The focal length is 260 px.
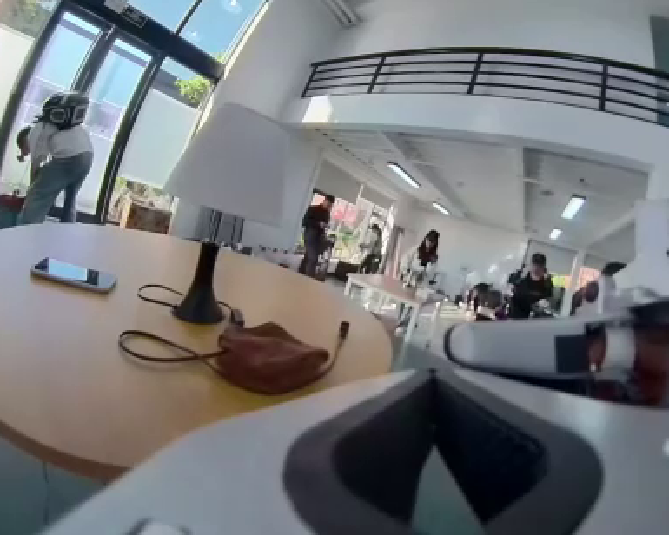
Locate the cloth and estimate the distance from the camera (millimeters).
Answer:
(270, 356), 346 millimeters

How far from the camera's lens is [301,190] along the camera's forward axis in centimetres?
504.0

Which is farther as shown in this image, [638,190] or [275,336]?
[638,190]

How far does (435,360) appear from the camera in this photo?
7.570 ft

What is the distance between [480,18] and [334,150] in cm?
357.6

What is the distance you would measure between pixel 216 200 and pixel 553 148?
277.1 centimetres

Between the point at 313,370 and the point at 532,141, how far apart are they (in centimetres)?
271.3

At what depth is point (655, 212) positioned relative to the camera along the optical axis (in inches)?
31.75

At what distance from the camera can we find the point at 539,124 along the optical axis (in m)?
1.70

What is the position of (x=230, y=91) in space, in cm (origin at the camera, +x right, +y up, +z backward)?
(-167.6, 248.4, -344.1)

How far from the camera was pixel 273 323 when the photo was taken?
1.582ft

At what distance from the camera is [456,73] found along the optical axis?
235.8 cm

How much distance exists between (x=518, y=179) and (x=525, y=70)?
1.48m

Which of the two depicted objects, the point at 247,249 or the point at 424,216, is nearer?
the point at 247,249

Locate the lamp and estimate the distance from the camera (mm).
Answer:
[242,169], 402 mm

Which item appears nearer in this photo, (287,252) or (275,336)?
(275,336)

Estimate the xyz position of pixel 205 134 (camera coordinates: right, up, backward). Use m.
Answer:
(-0.207, 0.194, -0.377)

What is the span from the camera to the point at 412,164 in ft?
14.16

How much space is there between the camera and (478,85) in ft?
7.18
